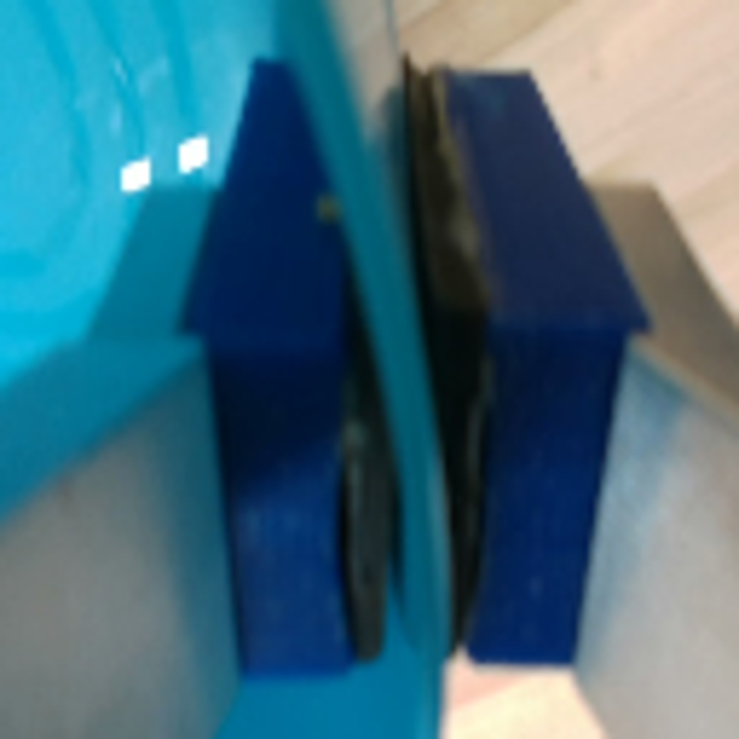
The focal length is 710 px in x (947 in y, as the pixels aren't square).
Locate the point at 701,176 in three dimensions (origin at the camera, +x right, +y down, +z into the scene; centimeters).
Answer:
(18.9, -8.2, 41.0)

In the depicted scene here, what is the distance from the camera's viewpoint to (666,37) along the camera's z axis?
383 mm

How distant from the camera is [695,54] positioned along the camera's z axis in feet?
1.267

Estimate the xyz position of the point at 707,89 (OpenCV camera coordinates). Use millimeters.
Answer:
(184, -114, 393)

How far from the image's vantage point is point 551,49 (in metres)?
0.386

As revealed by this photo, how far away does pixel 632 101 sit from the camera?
1.301 ft

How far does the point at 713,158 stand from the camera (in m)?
0.407

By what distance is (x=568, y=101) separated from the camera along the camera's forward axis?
0.396 meters

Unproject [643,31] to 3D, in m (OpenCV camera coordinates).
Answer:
(0.145, -0.134, 0.383)

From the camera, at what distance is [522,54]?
0.387 m

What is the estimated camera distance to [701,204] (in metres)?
0.416

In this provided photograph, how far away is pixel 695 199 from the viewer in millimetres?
415
